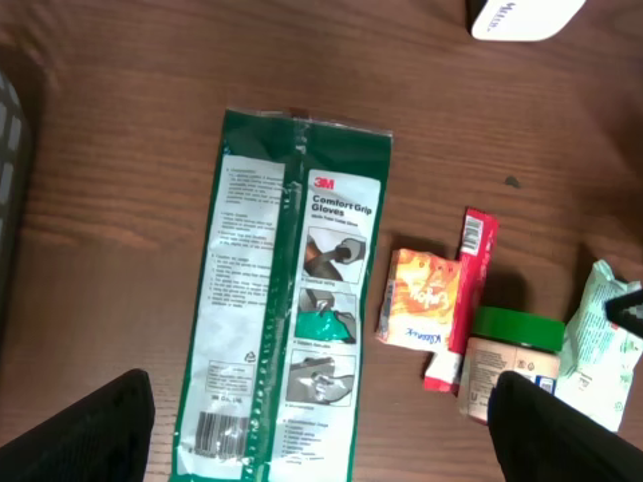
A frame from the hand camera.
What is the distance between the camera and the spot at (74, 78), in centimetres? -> That's 33.9 centimetres.
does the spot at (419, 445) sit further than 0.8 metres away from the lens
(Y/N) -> N
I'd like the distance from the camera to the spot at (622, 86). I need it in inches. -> About 16.7 inches from the camera.
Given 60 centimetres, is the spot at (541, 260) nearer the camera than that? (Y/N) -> Y
